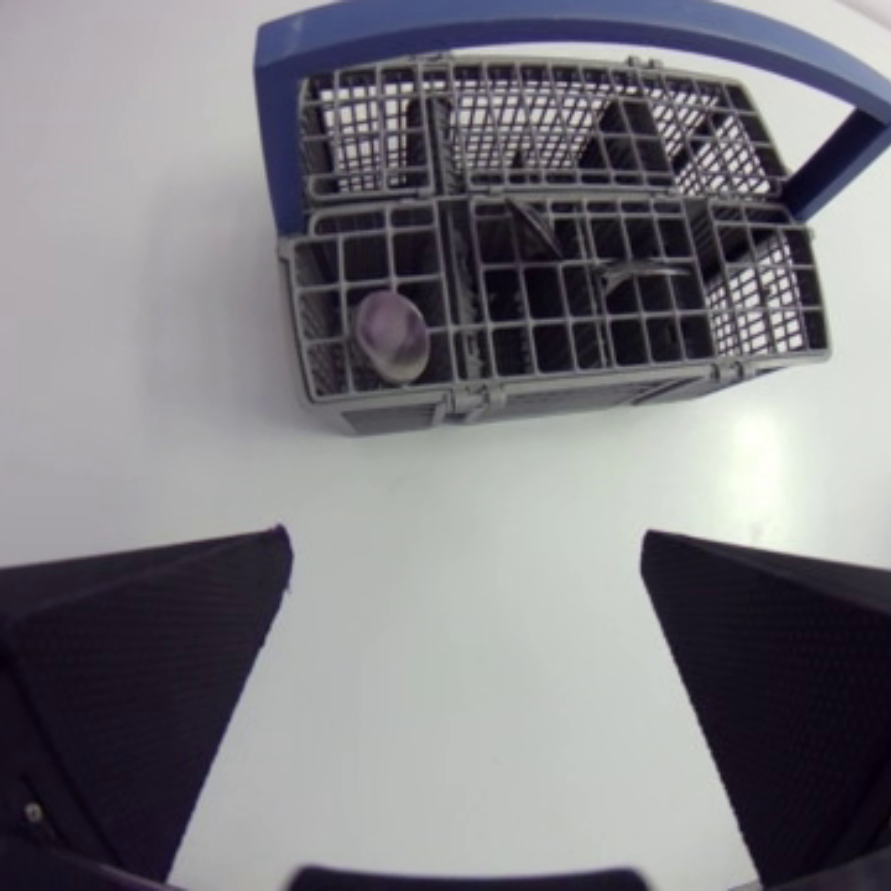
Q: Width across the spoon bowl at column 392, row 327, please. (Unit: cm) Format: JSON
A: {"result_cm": 2.8}
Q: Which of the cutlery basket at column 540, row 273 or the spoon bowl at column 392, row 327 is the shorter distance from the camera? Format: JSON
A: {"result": "spoon bowl"}
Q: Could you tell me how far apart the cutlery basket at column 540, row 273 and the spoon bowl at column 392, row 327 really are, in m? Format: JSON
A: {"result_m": 0.065}
